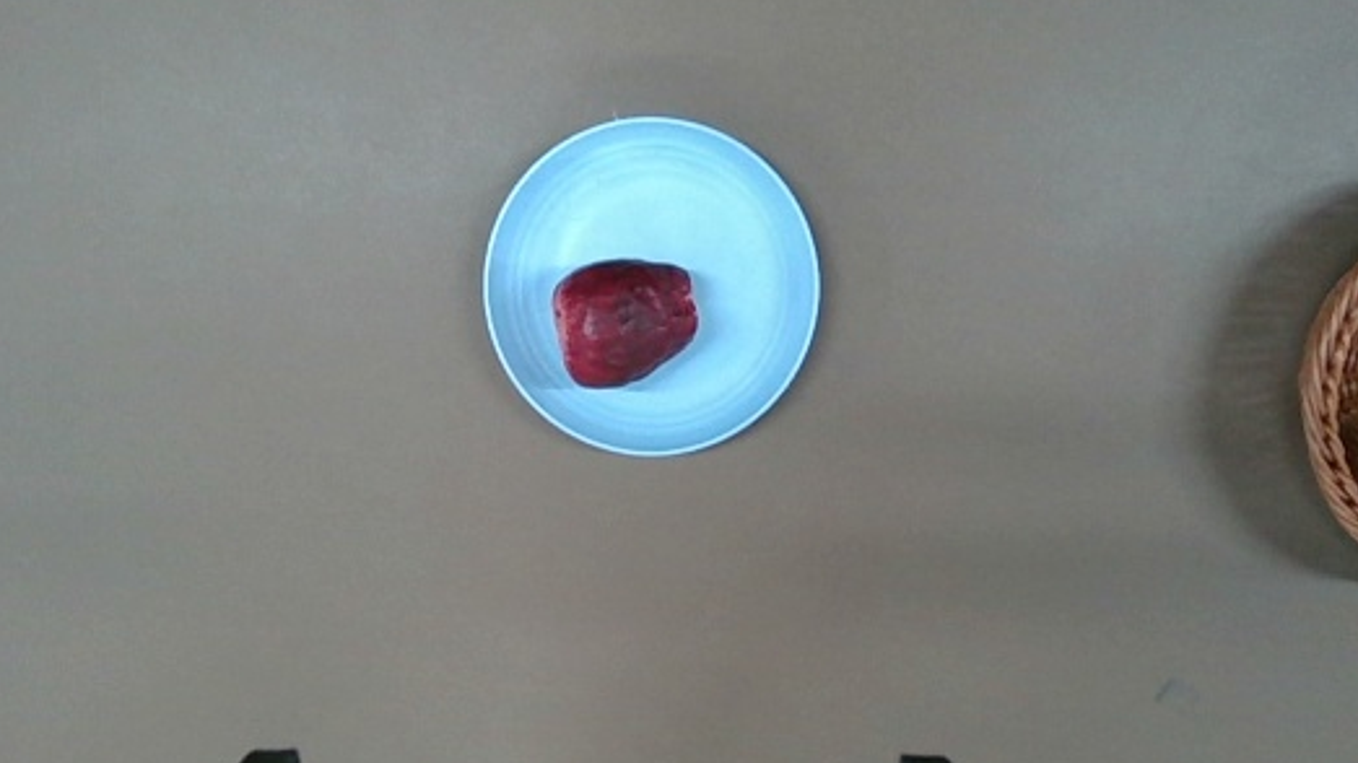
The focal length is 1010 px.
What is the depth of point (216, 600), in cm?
66.2
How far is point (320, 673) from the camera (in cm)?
66.7
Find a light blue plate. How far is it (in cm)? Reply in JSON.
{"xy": [650, 188], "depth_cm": 59.9}
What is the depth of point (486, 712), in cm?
66.7
